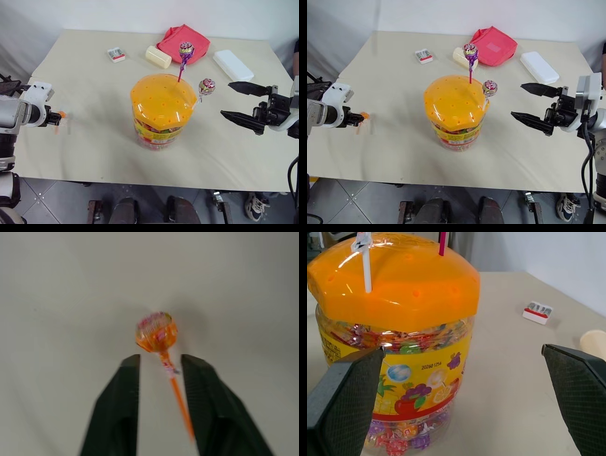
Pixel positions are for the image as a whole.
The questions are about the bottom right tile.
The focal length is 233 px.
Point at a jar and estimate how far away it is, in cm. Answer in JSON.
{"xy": [400, 371], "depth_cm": 17.2}
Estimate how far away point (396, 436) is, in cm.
23.0
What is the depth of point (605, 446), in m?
0.06
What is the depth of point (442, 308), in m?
0.16
